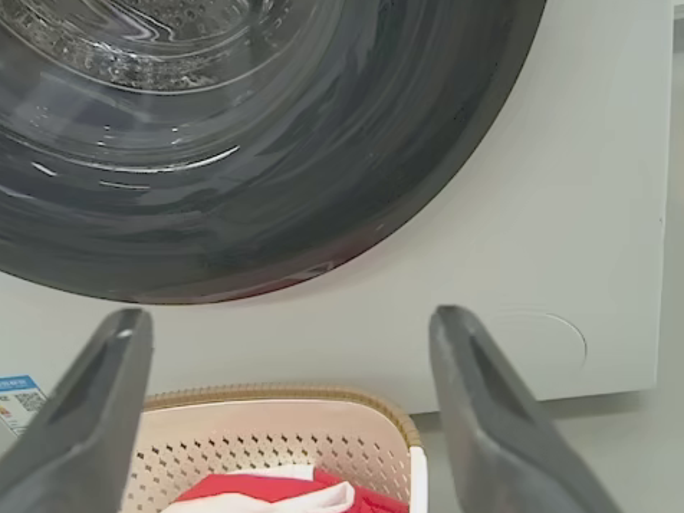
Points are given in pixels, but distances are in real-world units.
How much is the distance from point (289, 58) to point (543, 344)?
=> ~296 mm
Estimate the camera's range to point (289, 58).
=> ~453 mm
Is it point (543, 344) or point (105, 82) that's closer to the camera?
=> Point (105, 82)
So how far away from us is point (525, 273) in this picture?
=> ~522 mm
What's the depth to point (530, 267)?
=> ~519 mm
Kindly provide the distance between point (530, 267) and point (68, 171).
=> ~336 mm
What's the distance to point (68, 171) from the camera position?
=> ~487 mm
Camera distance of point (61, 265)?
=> ~503 mm
